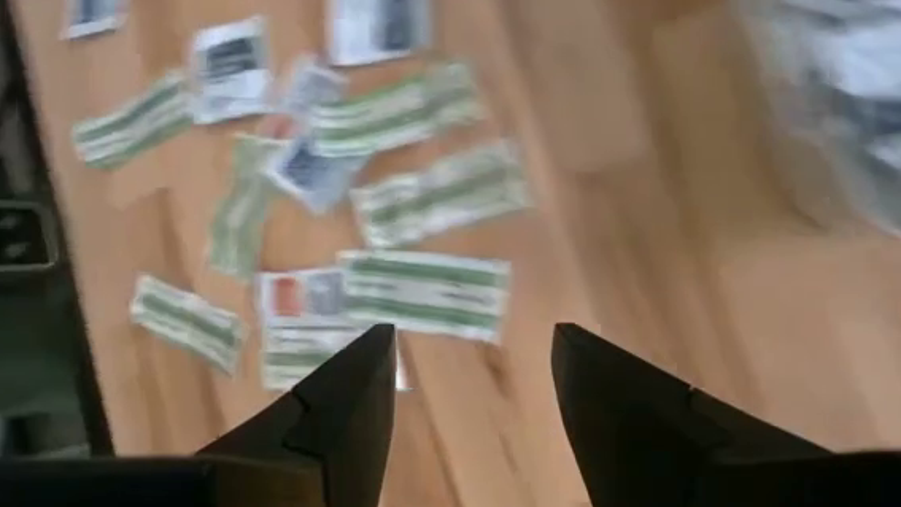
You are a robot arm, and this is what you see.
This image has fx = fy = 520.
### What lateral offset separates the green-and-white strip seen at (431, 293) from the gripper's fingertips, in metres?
Close to 0.011 metres left.

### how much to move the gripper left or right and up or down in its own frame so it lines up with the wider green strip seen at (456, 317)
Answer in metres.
Move 0.001 metres right and 0.060 metres down.

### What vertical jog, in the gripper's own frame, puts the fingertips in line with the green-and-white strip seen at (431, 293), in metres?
It's 0.051 metres down in the gripper's frame.

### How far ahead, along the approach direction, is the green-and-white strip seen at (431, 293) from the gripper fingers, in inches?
I'd say 5.3 inches.

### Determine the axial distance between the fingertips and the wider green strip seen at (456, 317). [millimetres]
127 millimetres more.

